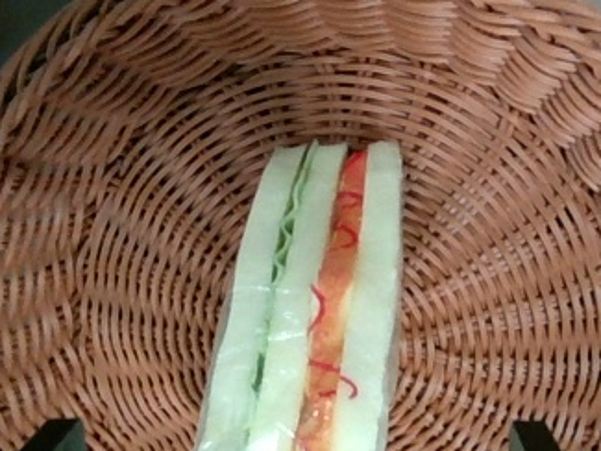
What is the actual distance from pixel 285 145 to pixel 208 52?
0.04m

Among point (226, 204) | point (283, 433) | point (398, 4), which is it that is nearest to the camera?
point (283, 433)

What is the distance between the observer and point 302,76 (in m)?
0.26

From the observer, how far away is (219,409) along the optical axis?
0.665 feet

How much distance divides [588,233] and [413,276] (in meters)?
0.07

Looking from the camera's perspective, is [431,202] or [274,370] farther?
[431,202]

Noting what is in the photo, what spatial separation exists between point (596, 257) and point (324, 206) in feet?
0.34

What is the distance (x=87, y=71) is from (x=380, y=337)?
5.09 inches

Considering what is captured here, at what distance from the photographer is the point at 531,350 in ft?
0.86

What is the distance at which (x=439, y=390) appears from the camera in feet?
0.89

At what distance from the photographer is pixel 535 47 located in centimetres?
21.0

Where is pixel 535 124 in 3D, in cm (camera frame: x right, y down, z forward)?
(8.4, -3.6, 25.0)

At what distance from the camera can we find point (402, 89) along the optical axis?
254 mm

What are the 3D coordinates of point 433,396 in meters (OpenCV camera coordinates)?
(0.051, 0.065, 0.272)

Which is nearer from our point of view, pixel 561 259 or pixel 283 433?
pixel 283 433

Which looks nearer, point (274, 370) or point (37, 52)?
point (274, 370)

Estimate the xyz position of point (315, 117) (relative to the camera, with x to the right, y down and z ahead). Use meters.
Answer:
(0.006, -0.039, 0.260)

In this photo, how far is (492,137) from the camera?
9.95 inches

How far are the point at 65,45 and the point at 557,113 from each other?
0.16 meters

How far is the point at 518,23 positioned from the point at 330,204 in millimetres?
81

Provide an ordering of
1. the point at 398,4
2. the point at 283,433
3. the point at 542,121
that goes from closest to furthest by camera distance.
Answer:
the point at 283,433 → the point at 398,4 → the point at 542,121

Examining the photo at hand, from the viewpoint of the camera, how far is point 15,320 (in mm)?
283

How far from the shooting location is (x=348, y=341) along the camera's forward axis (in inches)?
8.13
